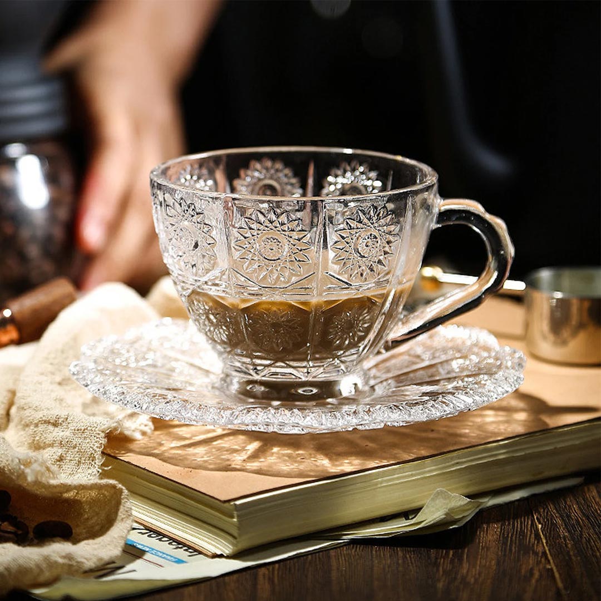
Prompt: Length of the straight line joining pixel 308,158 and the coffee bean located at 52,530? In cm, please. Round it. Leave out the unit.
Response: 17

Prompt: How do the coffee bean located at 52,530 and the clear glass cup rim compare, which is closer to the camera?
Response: coffee bean

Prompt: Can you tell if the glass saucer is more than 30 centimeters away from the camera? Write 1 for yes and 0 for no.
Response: 1

